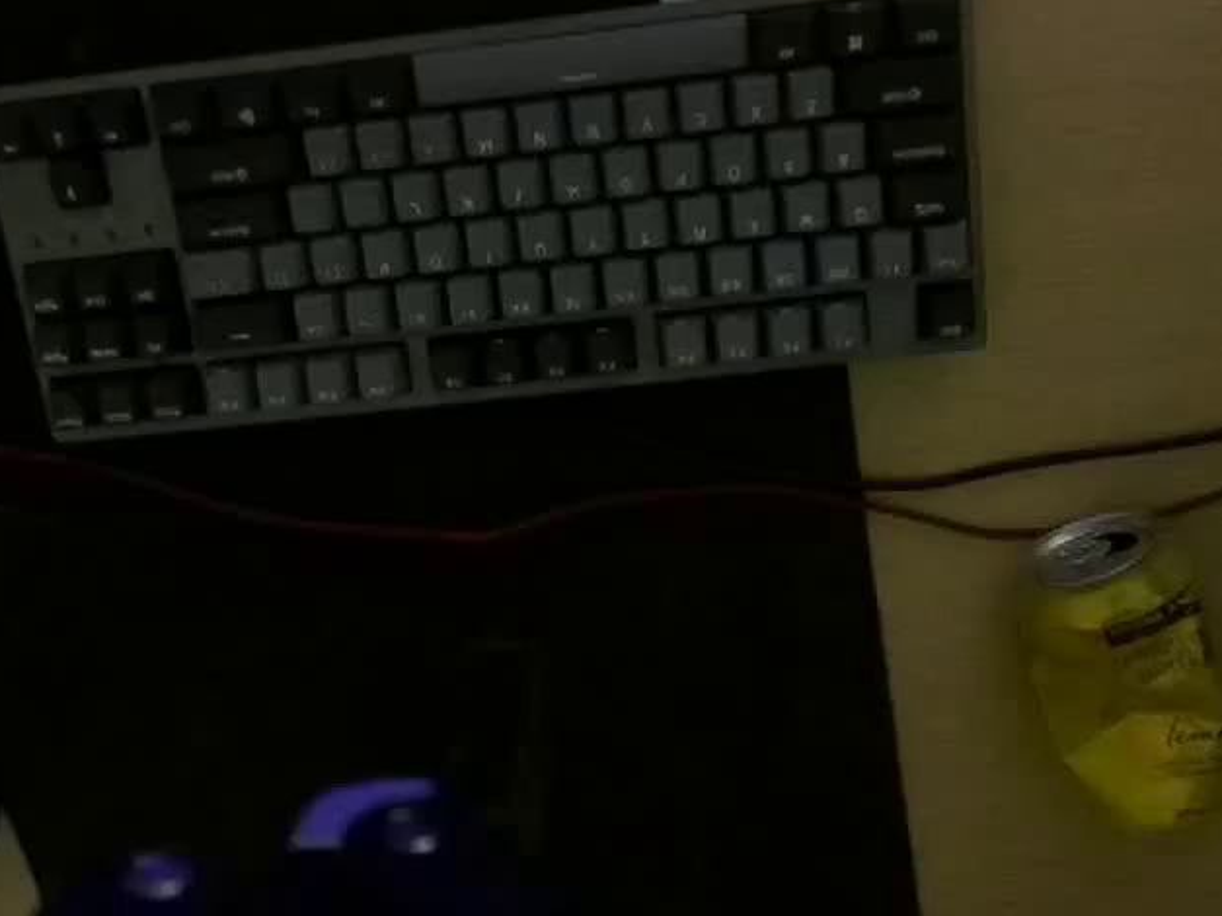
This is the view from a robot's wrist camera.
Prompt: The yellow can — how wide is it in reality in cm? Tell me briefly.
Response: About 7.1 cm, judging by the image.

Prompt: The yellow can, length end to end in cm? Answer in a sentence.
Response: It's about 12.8 cm long.

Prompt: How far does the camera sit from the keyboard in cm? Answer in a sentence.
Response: I'd estimate 53.1 cm.

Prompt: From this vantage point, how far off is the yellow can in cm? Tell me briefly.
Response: Depth: 54.8 cm.

